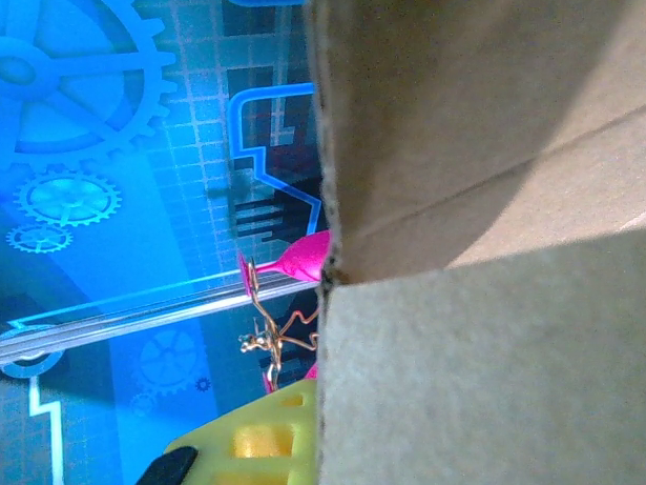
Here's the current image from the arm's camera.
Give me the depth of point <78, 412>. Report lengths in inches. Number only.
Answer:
31.3
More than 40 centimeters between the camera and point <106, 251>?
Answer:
Yes.
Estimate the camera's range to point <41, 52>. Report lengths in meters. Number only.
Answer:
0.377
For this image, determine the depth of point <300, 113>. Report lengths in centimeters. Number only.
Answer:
54.2
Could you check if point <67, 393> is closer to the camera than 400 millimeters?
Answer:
No.
